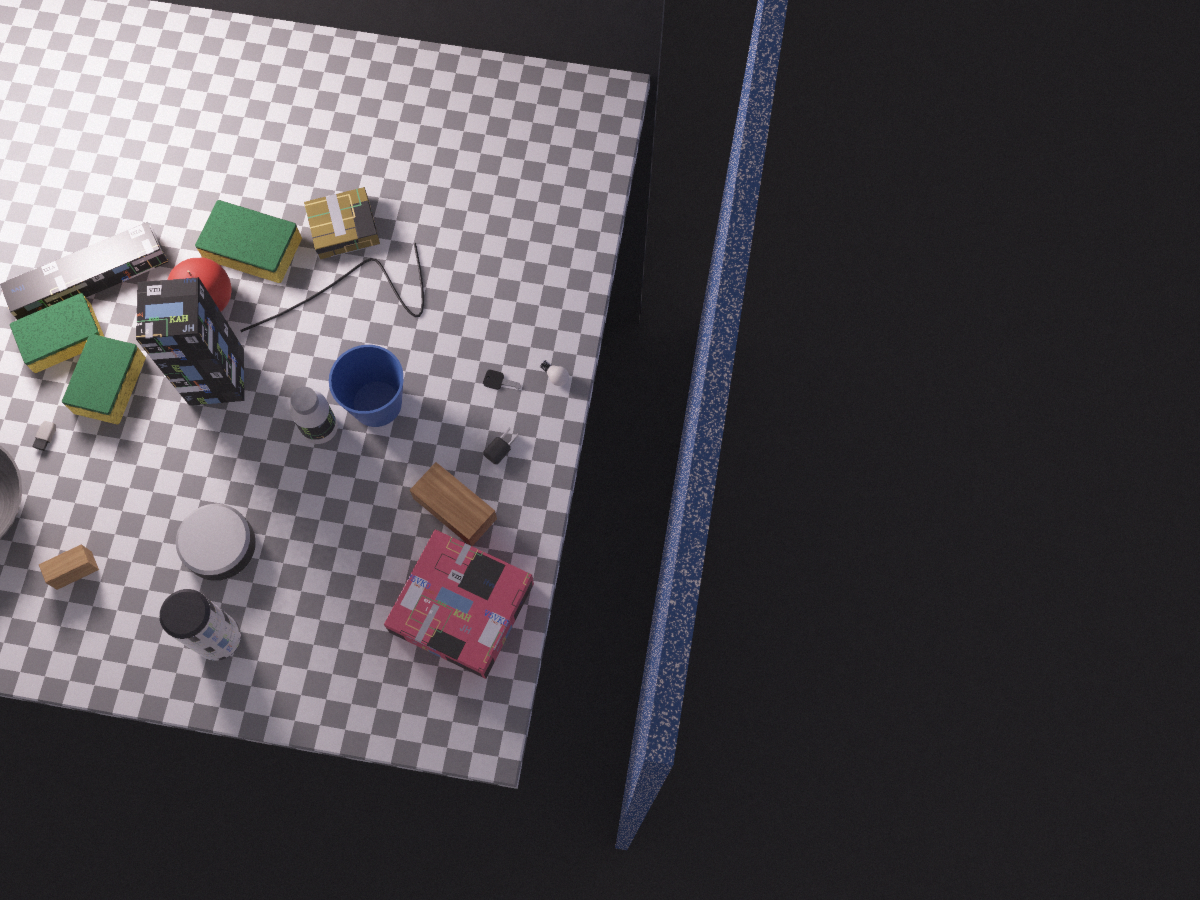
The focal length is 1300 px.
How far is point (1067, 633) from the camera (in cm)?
227.6
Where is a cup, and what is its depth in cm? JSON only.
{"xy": [368, 384], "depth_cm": 158.2}
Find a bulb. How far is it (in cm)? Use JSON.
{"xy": [555, 373], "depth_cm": 156.7}
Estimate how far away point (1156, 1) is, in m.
2.73
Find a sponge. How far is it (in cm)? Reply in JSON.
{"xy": [104, 379], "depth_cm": 154.6}
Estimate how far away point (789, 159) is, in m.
2.60
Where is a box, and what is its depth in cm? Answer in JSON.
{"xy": [341, 223], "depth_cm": 162.9}
